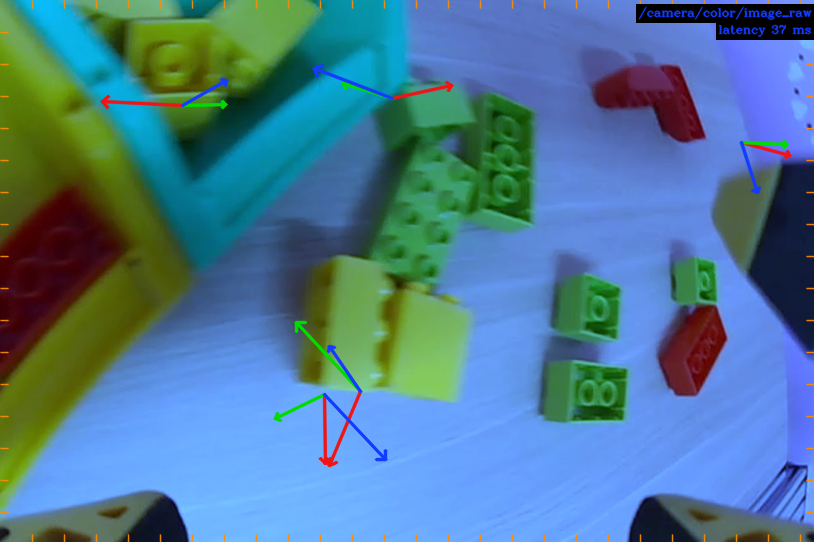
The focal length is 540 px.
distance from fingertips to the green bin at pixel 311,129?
142 millimeters

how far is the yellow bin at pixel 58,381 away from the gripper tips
116 millimeters

